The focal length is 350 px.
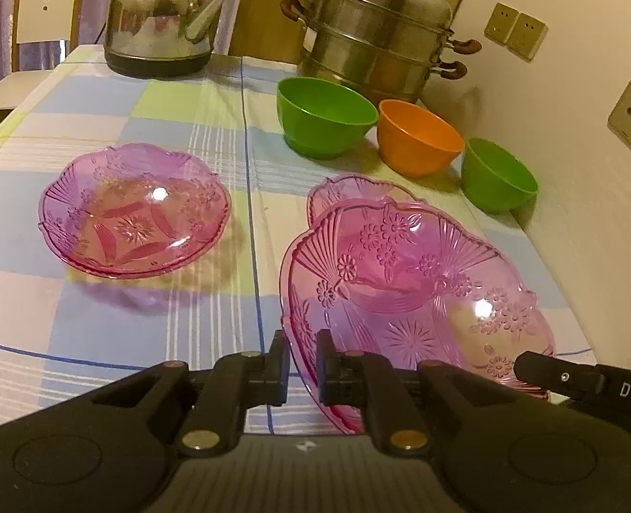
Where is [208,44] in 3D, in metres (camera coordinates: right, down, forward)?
(-0.197, -0.394, 0.556)

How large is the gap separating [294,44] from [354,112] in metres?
0.348

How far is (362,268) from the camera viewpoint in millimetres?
220

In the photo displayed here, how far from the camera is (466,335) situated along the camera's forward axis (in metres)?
0.218

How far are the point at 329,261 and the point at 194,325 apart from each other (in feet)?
0.435

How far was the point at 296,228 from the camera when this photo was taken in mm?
378

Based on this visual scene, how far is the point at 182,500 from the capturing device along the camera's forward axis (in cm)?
4.3

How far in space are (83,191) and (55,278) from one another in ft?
0.323

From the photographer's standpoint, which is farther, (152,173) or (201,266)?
(152,173)

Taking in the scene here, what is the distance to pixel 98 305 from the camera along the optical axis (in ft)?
0.812

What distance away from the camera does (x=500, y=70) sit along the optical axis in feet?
1.895

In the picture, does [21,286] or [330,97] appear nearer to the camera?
[21,286]

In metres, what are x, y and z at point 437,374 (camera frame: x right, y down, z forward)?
(0.033, 0.032, 0.088)

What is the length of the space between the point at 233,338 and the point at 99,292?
0.120m

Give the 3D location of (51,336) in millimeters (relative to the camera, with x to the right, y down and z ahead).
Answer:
(-204, 63, 214)

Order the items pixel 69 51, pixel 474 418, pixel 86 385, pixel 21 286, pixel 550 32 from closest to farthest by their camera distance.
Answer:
pixel 474 418, pixel 86 385, pixel 21 286, pixel 550 32, pixel 69 51

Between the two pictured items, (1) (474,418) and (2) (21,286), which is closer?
(1) (474,418)

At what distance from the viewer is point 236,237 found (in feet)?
1.135

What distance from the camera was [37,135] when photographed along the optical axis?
0.348 m

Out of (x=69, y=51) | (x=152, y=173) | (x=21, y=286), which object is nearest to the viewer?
(x=21, y=286)

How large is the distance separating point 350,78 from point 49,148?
494mm

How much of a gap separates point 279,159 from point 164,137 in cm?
15.9

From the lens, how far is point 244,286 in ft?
1.011
